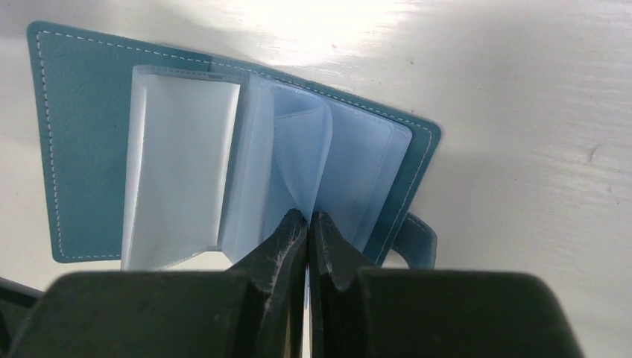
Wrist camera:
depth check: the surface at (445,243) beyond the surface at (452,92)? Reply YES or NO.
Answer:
YES.
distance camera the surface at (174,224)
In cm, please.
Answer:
About 14.2 cm.
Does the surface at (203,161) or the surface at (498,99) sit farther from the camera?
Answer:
The surface at (203,161).
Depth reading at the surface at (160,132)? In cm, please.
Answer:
About 12.7 cm.
